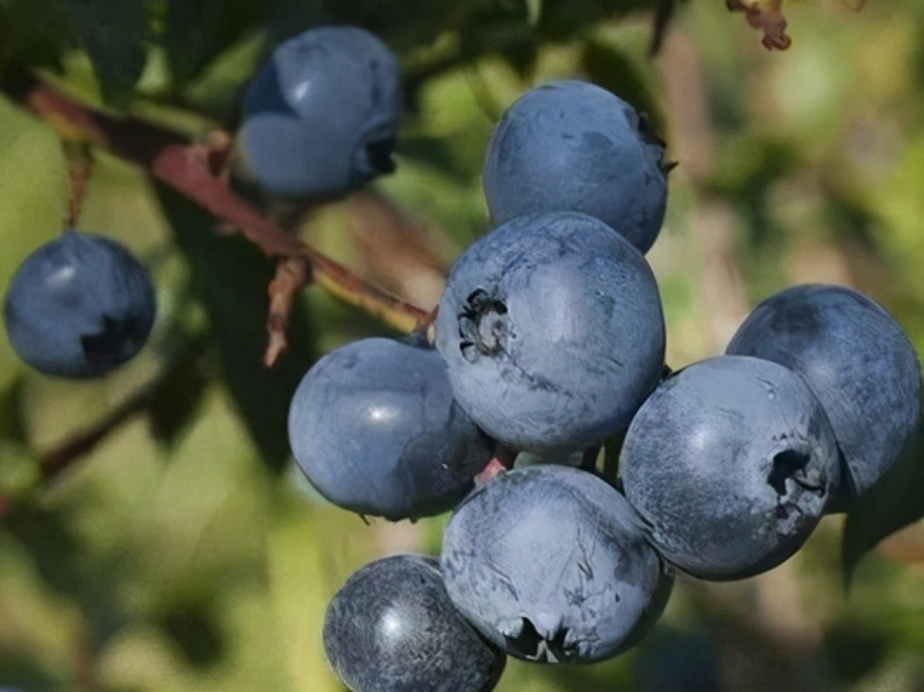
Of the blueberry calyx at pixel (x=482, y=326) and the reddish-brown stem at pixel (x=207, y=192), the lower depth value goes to the blueberry calyx.
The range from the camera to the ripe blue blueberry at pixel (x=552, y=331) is 0.14 meters.
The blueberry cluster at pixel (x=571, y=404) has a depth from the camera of 0.14 meters.
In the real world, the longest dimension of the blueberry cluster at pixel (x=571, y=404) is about 0.04 meters.
